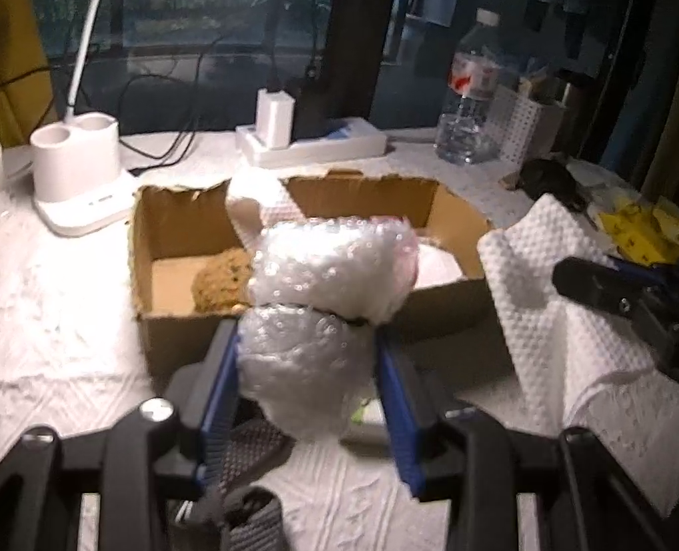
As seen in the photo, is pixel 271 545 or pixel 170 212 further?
pixel 170 212

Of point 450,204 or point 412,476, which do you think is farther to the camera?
point 450,204

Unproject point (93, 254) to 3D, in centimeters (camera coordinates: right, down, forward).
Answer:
(-20.2, -1.3, 29.2)

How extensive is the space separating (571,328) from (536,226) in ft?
0.16

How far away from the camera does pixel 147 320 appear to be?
183 mm

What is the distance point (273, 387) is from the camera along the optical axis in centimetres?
10.2

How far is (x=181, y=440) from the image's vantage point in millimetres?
74

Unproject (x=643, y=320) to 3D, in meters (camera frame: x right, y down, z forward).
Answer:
(0.117, 0.020, 0.125)

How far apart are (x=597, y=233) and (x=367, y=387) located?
1.689ft

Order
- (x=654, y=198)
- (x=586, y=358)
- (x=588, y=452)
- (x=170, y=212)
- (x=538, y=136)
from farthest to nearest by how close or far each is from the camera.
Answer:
(x=654, y=198), (x=538, y=136), (x=170, y=212), (x=586, y=358), (x=588, y=452)

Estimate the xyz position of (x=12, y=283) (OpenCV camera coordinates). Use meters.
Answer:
(-0.253, 0.014, 0.244)

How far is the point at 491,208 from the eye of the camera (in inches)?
18.74

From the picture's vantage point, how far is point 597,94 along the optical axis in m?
0.90

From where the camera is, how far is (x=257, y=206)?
280 mm

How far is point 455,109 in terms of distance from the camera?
51.0 centimetres

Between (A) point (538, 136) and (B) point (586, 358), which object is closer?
(B) point (586, 358)

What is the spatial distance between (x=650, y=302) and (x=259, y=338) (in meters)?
0.14

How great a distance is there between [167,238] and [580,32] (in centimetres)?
174.3

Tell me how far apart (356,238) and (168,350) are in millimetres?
145

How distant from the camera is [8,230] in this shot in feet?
0.92

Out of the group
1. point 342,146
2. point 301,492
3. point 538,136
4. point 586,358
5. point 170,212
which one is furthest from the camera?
point 538,136

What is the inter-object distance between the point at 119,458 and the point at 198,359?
0.555ft

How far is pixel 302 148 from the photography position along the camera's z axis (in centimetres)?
45.5
